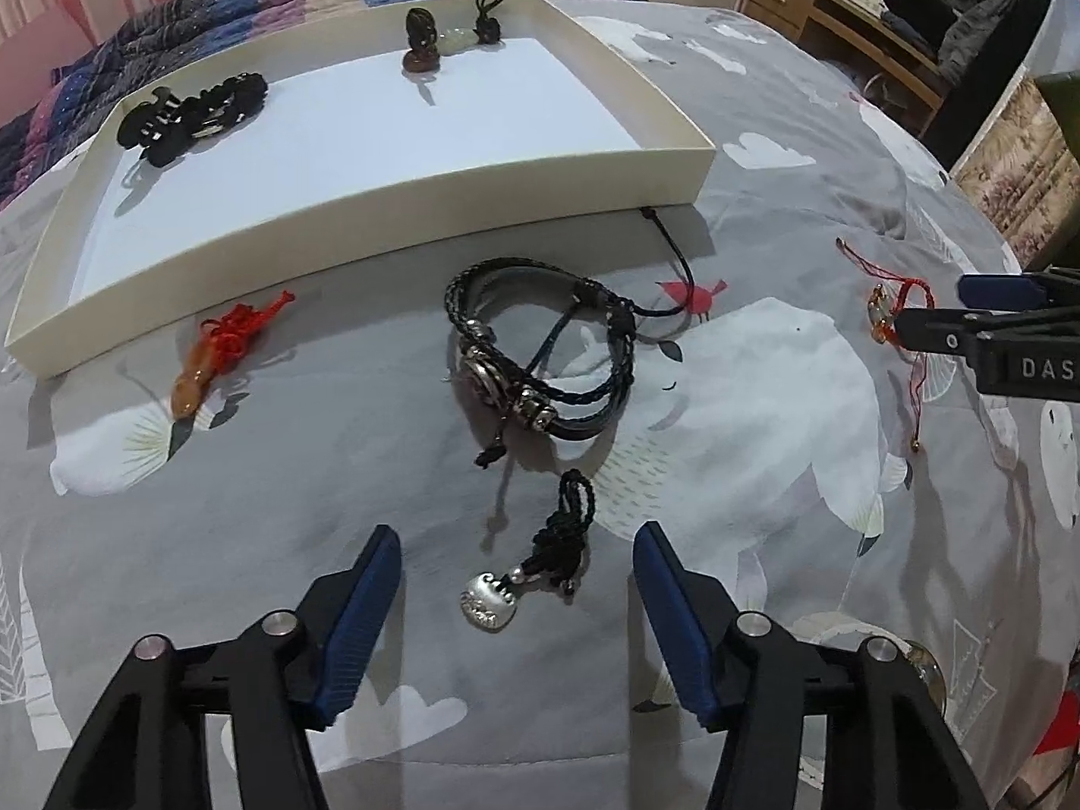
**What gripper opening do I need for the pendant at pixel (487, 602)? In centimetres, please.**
1.5 centimeters

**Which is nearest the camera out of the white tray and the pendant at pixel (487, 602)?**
the pendant

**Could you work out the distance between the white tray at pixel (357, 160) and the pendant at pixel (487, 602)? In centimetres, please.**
20.0 centimeters

